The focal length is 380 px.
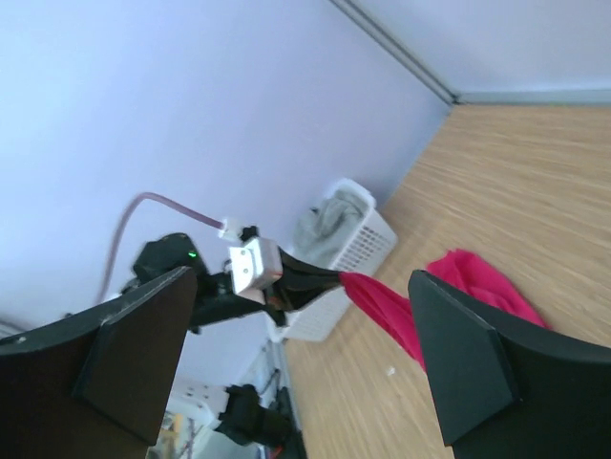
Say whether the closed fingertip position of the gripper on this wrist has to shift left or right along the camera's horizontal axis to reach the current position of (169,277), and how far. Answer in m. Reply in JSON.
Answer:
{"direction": "left", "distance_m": 0.043}

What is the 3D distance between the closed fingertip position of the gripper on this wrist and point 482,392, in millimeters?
79

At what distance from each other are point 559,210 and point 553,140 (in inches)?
5.23

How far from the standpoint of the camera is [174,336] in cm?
12.6

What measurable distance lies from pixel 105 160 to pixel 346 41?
1.879 feet

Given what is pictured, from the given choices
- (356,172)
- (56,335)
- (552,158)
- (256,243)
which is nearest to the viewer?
(56,335)

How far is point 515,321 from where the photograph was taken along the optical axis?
89 millimetres

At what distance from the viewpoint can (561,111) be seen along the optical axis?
21.96 inches

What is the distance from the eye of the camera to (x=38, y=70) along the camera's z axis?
2.320 feet

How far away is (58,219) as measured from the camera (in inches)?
32.06

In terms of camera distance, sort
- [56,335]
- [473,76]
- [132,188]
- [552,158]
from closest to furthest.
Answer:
[56,335] → [552,158] → [473,76] → [132,188]

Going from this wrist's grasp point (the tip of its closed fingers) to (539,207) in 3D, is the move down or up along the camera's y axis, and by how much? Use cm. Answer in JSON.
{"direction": "up", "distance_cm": 4.8}

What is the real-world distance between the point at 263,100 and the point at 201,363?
0.704m

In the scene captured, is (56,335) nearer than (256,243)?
Yes

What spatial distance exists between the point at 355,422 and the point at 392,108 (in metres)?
0.662

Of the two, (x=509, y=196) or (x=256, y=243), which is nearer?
(x=256, y=243)

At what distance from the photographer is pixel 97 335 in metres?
0.081

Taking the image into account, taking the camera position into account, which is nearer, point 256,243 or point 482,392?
point 482,392

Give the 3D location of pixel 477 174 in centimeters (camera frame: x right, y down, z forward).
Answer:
(29.5, -9.4, 64.2)

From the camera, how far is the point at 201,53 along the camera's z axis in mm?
754

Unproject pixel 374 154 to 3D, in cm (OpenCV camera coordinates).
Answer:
(16.3, -18.0, 90.3)

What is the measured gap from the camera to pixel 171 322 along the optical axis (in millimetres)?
122

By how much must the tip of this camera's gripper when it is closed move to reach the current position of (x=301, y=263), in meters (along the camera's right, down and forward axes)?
(-0.004, 0.023, 0.301)

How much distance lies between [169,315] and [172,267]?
0.268 m

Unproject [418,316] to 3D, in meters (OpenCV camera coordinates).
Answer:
(0.041, 0.032, 0.137)

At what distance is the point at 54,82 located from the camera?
28.34 inches

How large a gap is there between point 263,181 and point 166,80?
28.9 centimetres
